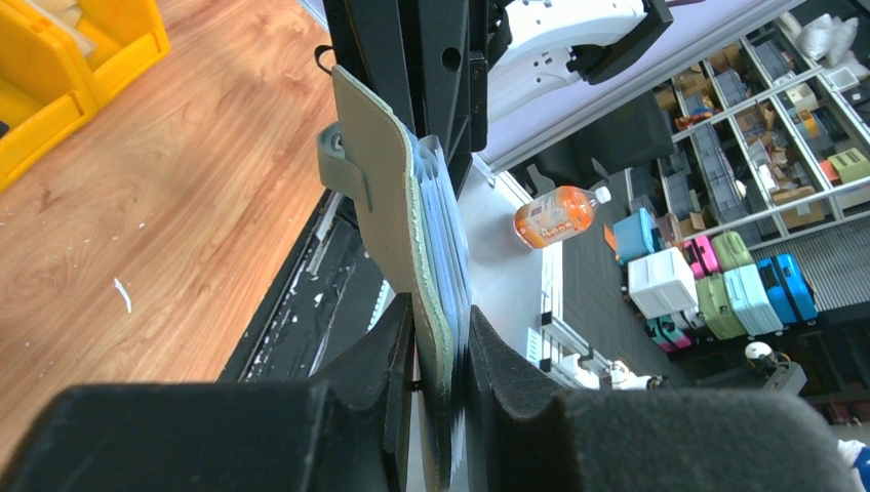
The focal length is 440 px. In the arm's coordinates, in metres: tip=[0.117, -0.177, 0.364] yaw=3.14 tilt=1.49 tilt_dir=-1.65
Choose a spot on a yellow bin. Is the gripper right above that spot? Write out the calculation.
Yellow bin: pixel (46, 96)
Spot straight below the gripper: (141, 435)
Gap right in the picture ≈ -0.172 m
Gap up in the picture ≈ 0.252 m
Picture right, in the arm's axes = (cos(yaw), sin(yaw)) = (cos(3.14), sin(3.14)) = (-1.000, 0.002)
Picture up, in the arm's axes = (-sin(yaw), cos(yaw)) = (-0.002, -1.000)
Move = gap right · picture right + gap up · picture up = -0.172 · (-1.000, 0.002) + 0.252 · (-0.002, -1.000) = (0.171, -0.252) m
Goal = tip + move = (0.117, -0.177) + (0.171, -0.252) = (0.288, -0.429) m
Length of the move = √(0.171² + (-0.252)²) = 0.305 m
Lined up (within 0.02 m)? 0.305 ≥ 0.02, so no
